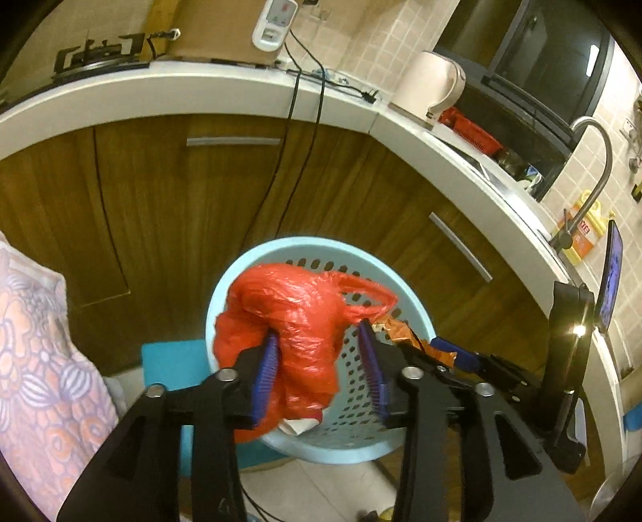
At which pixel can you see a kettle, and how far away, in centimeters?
(433, 84), 48.8 cm
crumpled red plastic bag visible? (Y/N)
Y
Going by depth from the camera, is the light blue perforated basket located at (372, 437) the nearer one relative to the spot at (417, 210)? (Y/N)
Y
